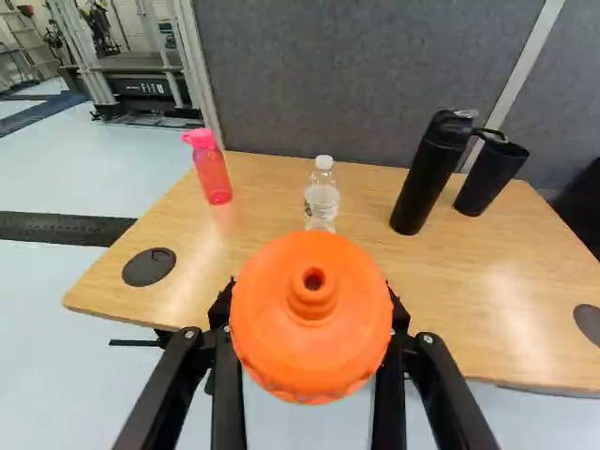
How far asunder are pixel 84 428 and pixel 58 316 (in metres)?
0.601

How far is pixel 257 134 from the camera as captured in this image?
770mm

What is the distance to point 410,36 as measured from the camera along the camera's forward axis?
1.774ft

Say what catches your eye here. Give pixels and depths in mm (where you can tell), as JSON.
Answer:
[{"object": "clear bottle", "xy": [322, 199]}, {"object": "table", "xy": [473, 300], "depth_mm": 411}]

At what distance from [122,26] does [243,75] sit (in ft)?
24.316

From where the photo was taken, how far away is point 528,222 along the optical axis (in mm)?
569

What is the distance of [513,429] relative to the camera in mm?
771

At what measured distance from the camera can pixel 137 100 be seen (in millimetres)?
2631

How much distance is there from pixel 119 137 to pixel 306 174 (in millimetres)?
2981

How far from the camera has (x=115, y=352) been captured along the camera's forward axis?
0.965 meters

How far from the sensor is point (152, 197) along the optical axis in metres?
1.769

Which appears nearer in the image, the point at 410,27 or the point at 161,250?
the point at 161,250

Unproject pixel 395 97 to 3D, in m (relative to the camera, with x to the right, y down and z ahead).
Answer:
(0.254, -0.393, 0.636)

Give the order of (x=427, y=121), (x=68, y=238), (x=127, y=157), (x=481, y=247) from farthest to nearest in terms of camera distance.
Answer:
(x=127, y=157), (x=68, y=238), (x=427, y=121), (x=481, y=247)

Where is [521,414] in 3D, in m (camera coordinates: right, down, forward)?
(0.815, 0.686, 0.801)

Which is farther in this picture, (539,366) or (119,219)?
(119,219)

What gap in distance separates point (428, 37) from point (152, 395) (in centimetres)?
79.7

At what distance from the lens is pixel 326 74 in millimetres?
623
